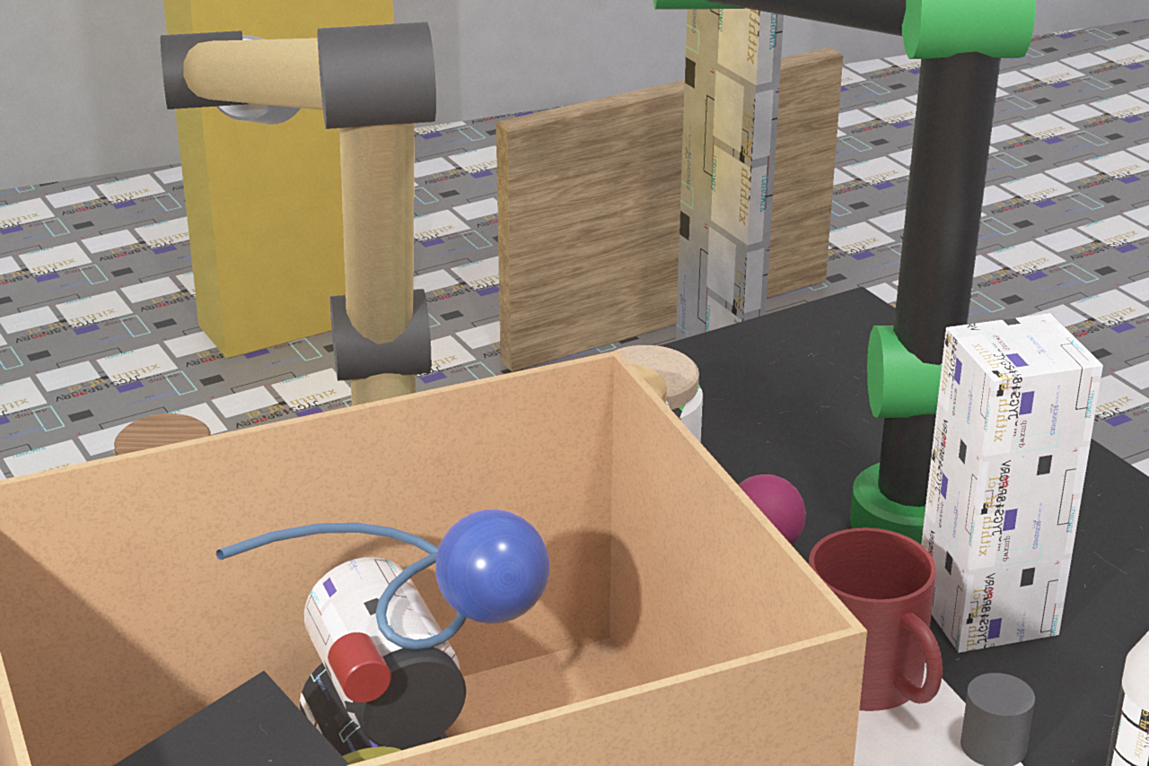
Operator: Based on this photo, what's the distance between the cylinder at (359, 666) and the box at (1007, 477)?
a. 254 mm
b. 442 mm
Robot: b
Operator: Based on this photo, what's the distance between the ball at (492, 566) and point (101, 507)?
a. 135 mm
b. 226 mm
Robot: b
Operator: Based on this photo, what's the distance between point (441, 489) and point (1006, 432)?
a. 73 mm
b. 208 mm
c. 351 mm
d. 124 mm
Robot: c
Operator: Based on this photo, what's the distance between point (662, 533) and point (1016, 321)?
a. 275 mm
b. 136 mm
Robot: a
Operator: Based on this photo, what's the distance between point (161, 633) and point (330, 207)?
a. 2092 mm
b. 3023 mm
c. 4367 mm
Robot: a
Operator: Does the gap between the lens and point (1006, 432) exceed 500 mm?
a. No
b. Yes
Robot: b
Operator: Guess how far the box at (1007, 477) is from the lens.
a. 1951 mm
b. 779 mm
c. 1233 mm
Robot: c
